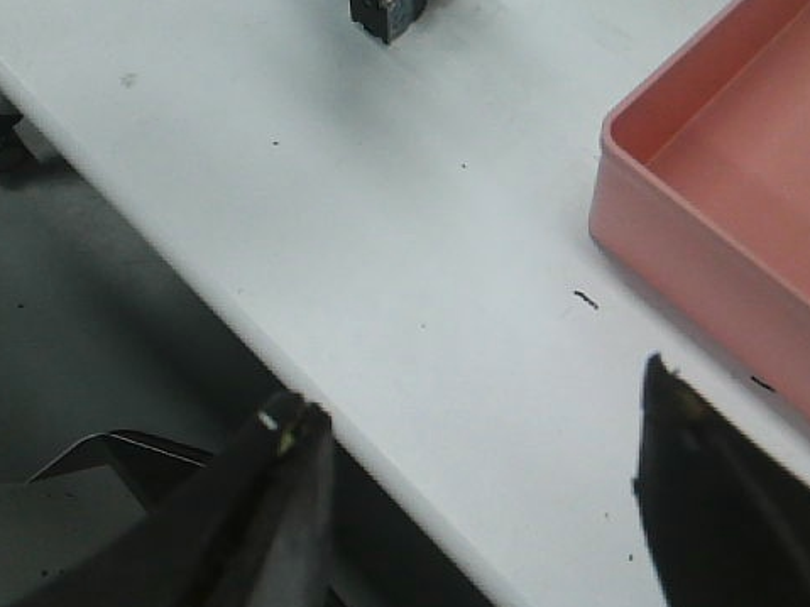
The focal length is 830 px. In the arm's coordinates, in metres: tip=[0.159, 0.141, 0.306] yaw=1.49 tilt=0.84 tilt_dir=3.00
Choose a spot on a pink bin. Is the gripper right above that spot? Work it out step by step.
Pink bin: at (805, 173)
Going straight down, the gripper lands at: (446, 590)
Error right in the picture ≈ 0.204 m
Error up in the picture ≈ 0.212 m
Picture right, in the arm's axes = (cos(yaw), sin(yaw)) = (cos(1.49), sin(1.49)) = (0.081, 0.997)
Picture up, in the arm's axes = (-sin(yaw), cos(yaw)) = (-0.997, 0.081)
Move = error right * picture right + error up * picture up = 0.204 * (0.081, 0.997) + 0.212 * (-0.997, 0.081) = (-0.195, 0.221) m
Target = tip + move = (0.159, 0.141) + (-0.195, 0.221) = (-0.036, 0.362) m
Length of the move = sqrt((-0.195)^2 + 0.221^2) = 0.295 m
Lined up (within 0.02 m)? 0.295 >= 0.02, so no
